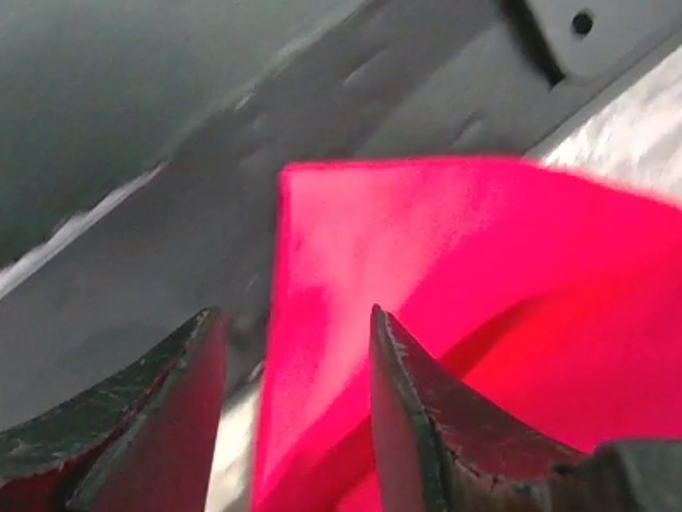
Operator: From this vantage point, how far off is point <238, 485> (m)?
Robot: 0.194 metres
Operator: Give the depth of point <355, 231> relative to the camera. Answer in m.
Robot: 0.170 metres
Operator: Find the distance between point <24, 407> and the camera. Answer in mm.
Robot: 165 millimetres
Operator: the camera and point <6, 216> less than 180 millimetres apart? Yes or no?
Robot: yes
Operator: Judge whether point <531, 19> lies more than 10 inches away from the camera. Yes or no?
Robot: no
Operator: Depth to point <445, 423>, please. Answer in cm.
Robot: 8.6 centimetres
